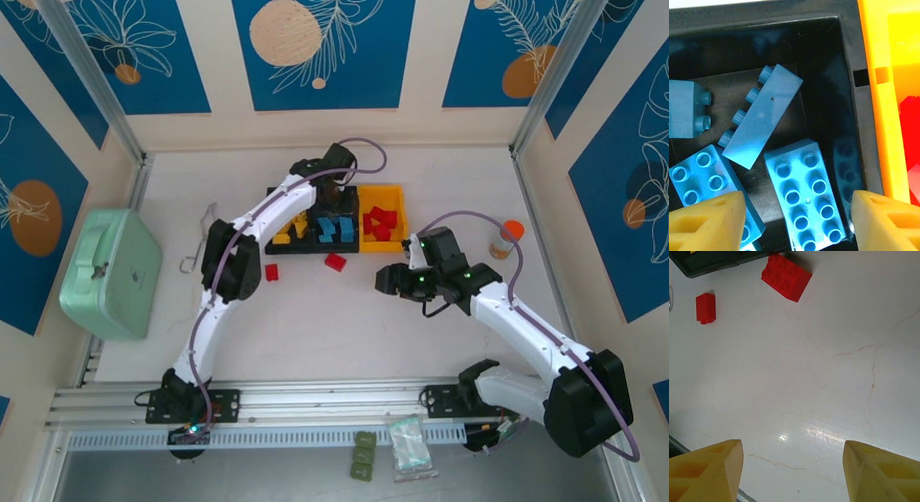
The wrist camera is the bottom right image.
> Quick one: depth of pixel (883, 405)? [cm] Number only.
18
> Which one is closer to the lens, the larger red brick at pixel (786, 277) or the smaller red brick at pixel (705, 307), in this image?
larger red brick
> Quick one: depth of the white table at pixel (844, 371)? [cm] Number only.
20
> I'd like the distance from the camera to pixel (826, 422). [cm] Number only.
21
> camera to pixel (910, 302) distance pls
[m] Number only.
0.16
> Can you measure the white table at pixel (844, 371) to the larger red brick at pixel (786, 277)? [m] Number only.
0.11
